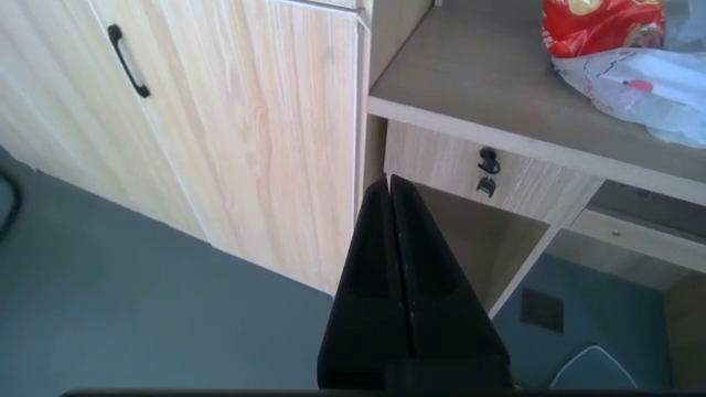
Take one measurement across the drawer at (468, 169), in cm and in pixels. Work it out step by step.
Real size ≈ 29.1 cm
Endpoints: (386, 145), (585, 204)
Size in pixels = √((585 - 386)² + (204 - 145)²) = 208 px
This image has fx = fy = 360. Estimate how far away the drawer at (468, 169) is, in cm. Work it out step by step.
Depth = focal length × real size / size in pixels = 360 × 29.1 / 208 = 50.4 cm
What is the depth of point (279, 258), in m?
1.037
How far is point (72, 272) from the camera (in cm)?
122.0
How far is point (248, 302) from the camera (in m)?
1.151
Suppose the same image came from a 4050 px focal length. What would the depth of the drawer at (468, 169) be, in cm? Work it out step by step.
Depth = focal length × real size / size in pixels = 4050 × 29.1 / 208 = 566.6 cm
